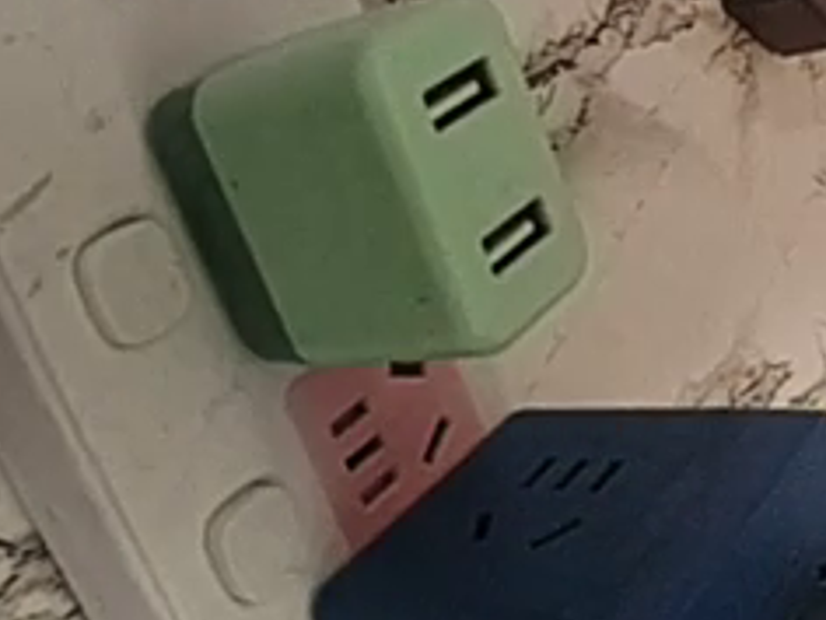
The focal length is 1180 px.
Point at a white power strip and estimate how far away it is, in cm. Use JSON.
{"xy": [5, 5], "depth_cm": 14.8}
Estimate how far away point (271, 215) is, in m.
0.146
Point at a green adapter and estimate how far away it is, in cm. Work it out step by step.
Position in the image: (369, 190)
Edge pixels: (309, 34), (433, 358)
Size in the image = √((433 − 309)² + (358 − 34)²) = 347 px
Physical size ≈ 4.0 cm
Distance = focal length × physical size ÷ size in the image = 1180 × 4.0 ÷ 347 = 13.6 cm
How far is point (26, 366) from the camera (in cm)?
14.8
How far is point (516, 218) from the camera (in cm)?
13.7
